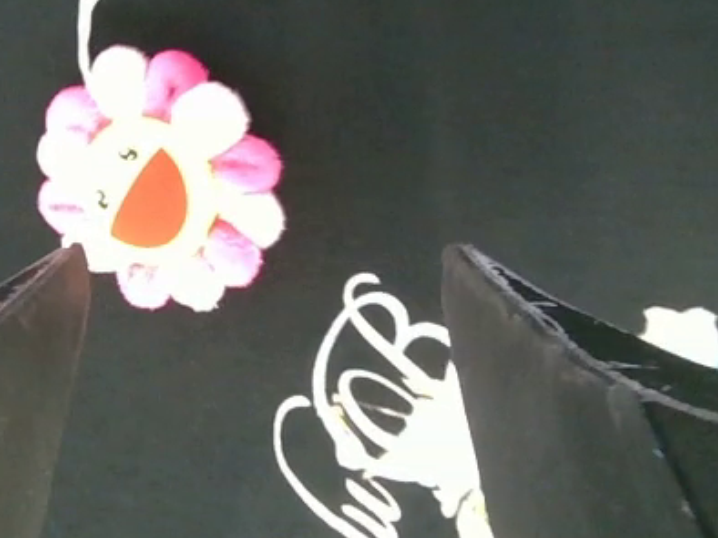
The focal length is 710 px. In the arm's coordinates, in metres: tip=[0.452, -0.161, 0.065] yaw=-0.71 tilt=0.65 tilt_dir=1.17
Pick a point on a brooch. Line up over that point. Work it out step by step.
Brooch: at (159, 179)
Going straight down, the gripper lands at: (285, 222)
Error right in the image ≈ -0.029 m
Error up in the image ≈ 0.011 m
Image right, in the arm's axes = (cos(yaw), sin(yaw)) = (cos(-0.71), sin(-0.71)) = (0.758, -0.652)
Image up, in the arm's axes = (-sin(yaw), cos(yaw)) = (0.652, 0.758)
Move = error right × image right + error up × image up = -0.029 × (0.758, -0.652) + 0.011 × (0.652, 0.758) = (-0.015, 0.027) m
New position = tip + move = (0.452, -0.161) + (-0.015, 0.027) = (0.437, -0.134) m
Length of the move = √((-0.015)² + 0.027²) = 0.031 m
Lined up to begin with (within 0.02 m)? 0.031 ≥ 0.02, so no
